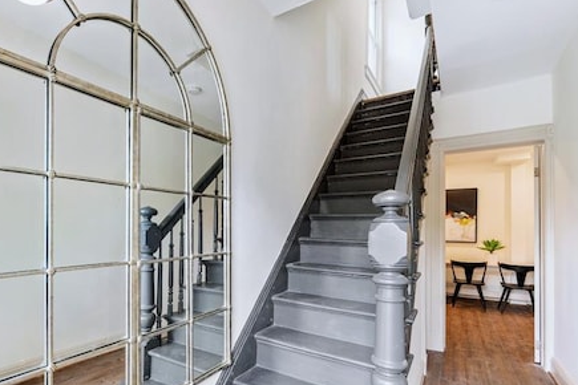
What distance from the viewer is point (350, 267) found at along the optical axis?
234 cm

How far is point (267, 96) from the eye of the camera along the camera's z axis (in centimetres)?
217

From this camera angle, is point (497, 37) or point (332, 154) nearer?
point (497, 37)

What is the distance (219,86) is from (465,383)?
2839 millimetres

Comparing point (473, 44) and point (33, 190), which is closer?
point (33, 190)

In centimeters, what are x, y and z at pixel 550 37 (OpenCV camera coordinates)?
(173, -102, 275)

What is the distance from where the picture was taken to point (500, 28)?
261 cm

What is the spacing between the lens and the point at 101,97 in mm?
1176

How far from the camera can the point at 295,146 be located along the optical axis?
252cm

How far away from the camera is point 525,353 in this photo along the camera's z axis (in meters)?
3.55

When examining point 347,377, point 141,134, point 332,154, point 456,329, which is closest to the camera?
point 141,134

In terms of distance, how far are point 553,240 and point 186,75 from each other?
321 cm

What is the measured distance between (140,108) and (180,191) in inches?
15.5

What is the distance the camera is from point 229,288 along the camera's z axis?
171 centimetres

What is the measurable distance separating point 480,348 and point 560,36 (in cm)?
279

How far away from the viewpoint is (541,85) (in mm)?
3386

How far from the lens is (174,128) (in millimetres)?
1489

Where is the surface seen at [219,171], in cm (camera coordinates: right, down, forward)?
(-36, -10, 171)

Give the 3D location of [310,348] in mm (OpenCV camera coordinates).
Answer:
(100, 831, 1771)

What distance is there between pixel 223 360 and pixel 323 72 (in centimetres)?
246

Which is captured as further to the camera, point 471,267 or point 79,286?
point 471,267

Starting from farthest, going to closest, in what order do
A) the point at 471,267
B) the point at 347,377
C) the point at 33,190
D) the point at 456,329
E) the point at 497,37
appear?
the point at 471,267 > the point at 456,329 > the point at 497,37 > the point at 347,377 > the point at 33,190

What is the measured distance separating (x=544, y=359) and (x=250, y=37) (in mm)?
3528
